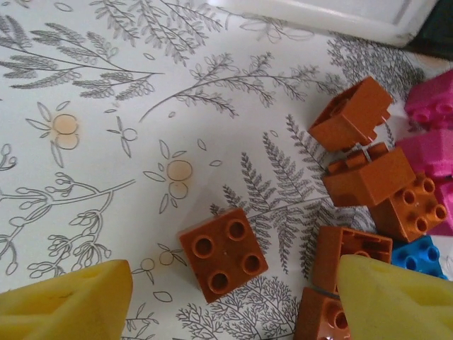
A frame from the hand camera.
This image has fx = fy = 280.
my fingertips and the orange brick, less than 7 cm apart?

Yes.

